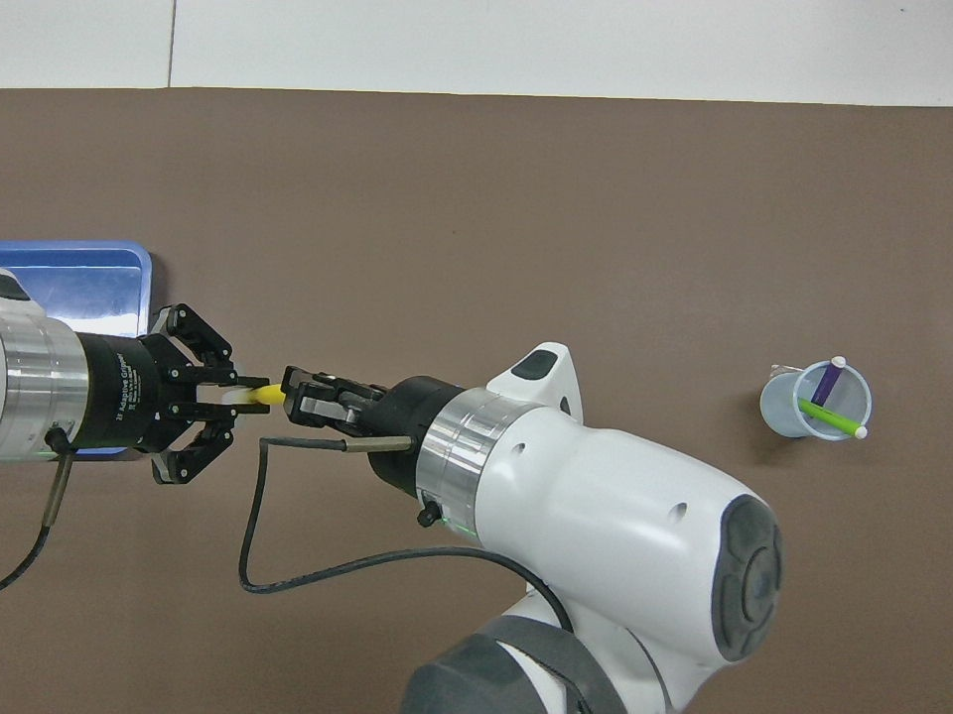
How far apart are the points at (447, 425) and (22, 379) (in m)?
0.23
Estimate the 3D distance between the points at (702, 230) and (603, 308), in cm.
17.6
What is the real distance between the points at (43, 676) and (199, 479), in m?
0.29
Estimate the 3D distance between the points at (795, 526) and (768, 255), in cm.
35.1
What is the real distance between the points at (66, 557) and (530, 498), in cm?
73.8
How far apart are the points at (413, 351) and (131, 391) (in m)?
0.47
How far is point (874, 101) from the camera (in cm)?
94.1
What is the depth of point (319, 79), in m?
0.93
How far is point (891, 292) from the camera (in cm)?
89.5
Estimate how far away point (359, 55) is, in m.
0.94
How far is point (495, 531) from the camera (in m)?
0.35
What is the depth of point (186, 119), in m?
0.93
